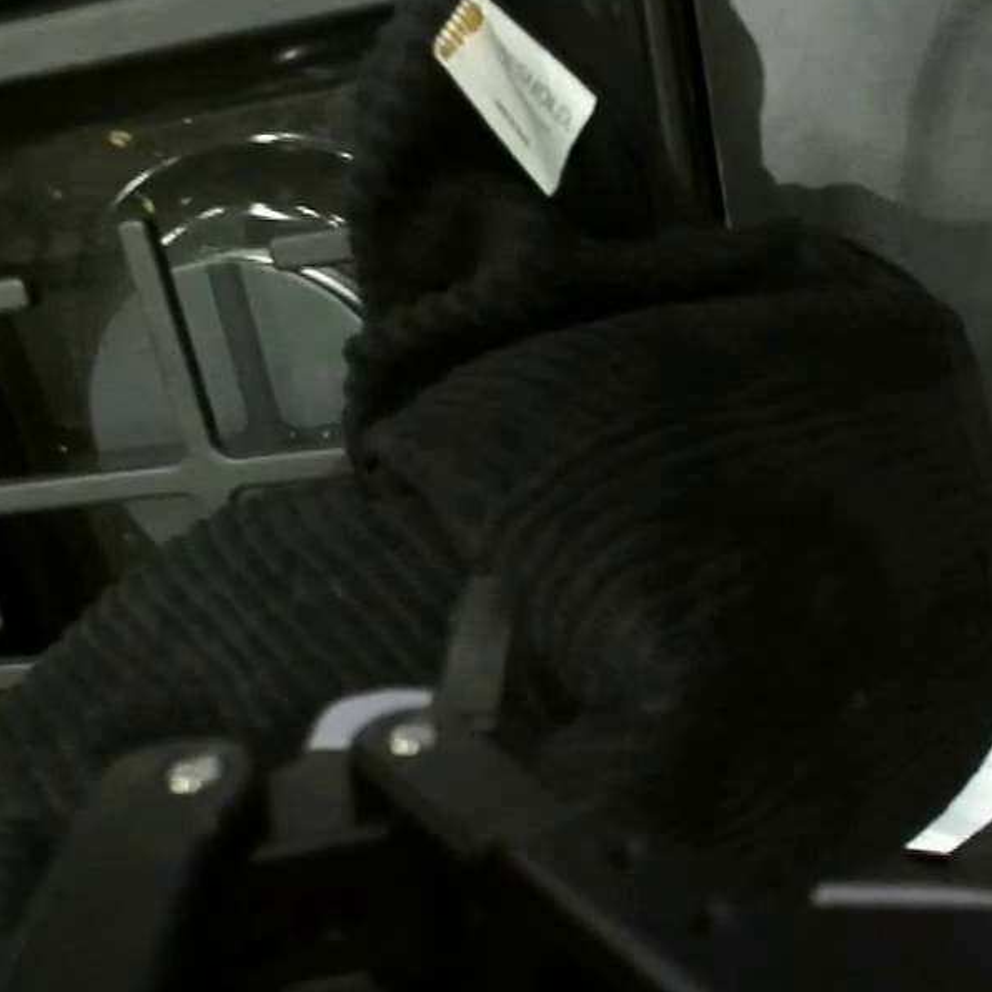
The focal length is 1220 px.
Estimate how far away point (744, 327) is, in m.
0.28
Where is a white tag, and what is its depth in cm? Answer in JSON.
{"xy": [535, 104], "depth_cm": 27.8}
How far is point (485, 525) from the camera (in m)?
0.23
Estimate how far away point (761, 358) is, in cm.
27.8
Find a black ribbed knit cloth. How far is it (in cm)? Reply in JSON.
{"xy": [668, 428], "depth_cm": 25.0}
